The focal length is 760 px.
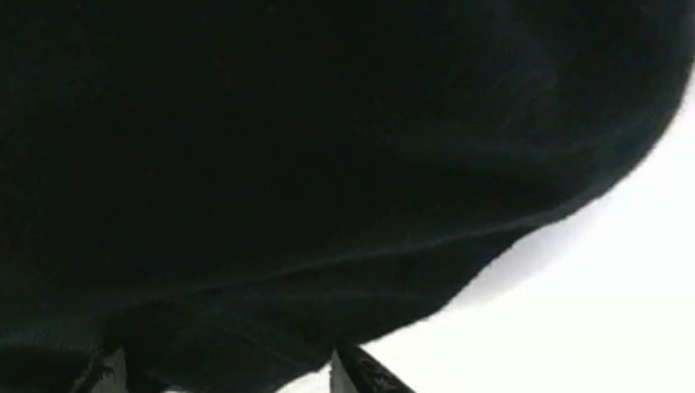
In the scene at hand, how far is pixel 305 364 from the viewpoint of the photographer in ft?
0.551

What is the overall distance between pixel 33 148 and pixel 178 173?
23 mm

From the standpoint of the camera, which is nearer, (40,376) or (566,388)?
(40,376)

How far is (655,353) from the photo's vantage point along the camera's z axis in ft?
0.643

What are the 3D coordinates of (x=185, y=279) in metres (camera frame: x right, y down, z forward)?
(-0.029, 0.014, 0.130)

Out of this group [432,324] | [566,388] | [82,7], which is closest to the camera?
[82,7]

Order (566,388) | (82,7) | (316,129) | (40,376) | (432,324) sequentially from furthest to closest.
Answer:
(566,388) → (432,324) → (40,376) → (316,129) → (82,7)

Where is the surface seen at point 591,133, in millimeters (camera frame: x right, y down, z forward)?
(38, -10, 128)

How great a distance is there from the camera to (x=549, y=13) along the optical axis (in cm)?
11.1

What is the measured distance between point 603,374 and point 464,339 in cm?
4.4

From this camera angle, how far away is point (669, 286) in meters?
0.176

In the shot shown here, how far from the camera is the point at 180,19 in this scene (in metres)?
0.100

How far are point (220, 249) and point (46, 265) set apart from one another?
1.18 inches

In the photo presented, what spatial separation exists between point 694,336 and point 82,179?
0.492 feet

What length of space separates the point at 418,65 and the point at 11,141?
6.1 cm

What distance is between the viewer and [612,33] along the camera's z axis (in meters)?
0.117

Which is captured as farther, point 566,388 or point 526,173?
point 566,388

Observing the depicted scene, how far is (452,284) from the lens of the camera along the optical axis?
0.523ft

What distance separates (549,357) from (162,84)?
12.7 cm

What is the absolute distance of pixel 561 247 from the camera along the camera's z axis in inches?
6.35

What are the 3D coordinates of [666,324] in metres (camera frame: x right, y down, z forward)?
(0.073, 0.030, 0.187)

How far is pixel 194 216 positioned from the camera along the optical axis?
0.406 feet

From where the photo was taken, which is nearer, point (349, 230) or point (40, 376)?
point (349, 230)
